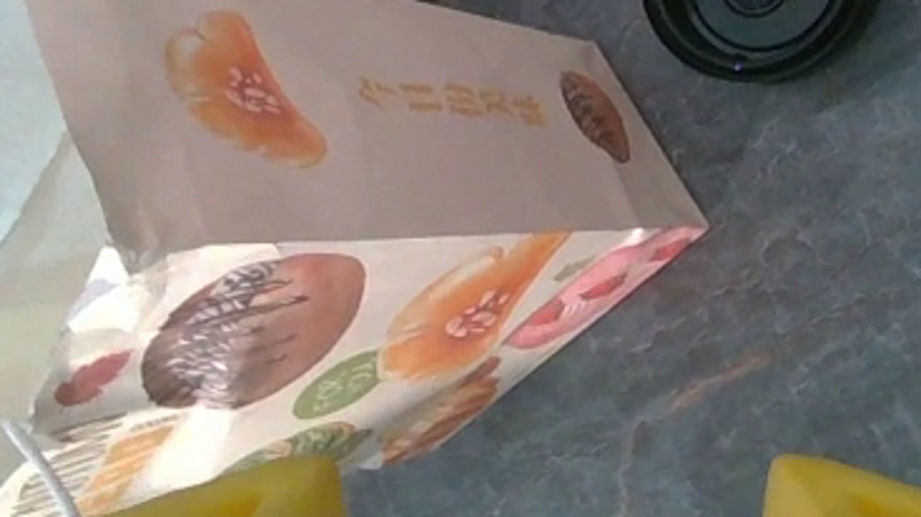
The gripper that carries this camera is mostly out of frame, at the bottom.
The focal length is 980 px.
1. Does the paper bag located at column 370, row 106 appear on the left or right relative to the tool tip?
Left
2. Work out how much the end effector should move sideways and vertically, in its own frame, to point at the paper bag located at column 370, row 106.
Left: 6.0 centimeters / down: 6.0 centimeters
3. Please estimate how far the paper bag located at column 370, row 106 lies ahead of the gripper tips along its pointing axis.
22.5 centimeters
